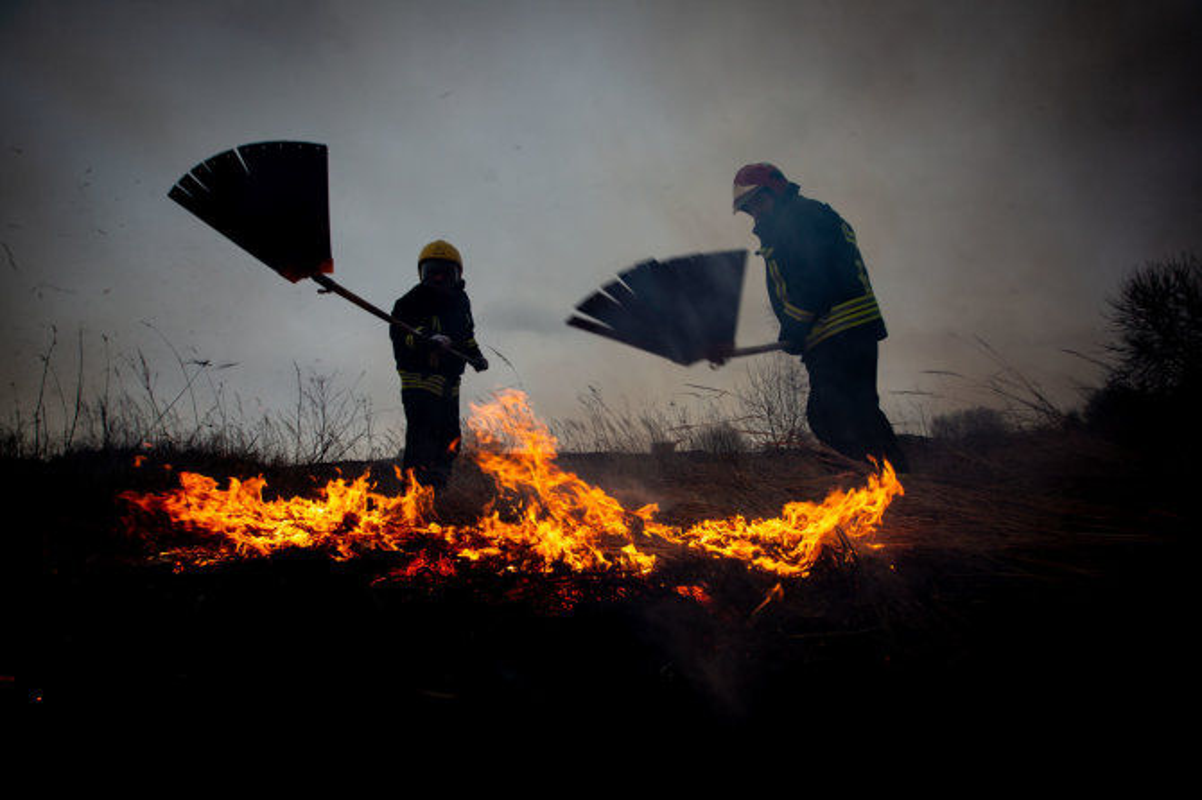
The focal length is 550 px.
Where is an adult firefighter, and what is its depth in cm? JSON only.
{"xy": [820, 311], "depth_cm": 309.5}
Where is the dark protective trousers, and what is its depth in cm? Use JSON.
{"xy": [849, 400], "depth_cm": 300.9}
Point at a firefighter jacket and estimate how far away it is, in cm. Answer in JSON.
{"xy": [815, 273], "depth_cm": 309.5}
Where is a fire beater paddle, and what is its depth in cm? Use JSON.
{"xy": [275, 210], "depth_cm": 286.8}
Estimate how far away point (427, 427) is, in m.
3.84
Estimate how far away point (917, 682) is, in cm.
142.2
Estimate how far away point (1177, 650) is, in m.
1.34
